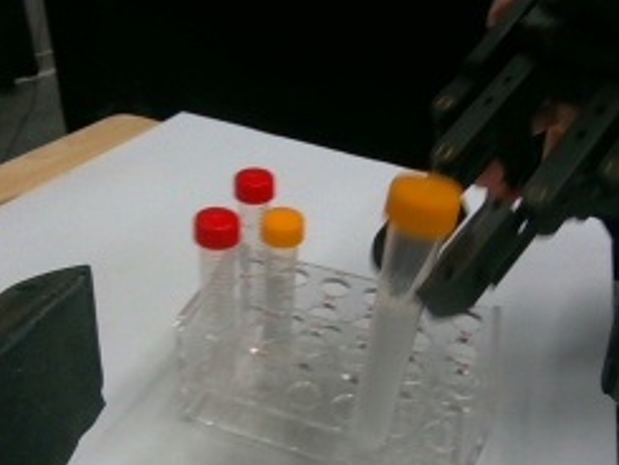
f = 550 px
The orange cap near (425,193) has a width of 2.0 centimetres.
As far as I can tell, the orange cap near (425,193) is 15.4 centimetres from the camera.
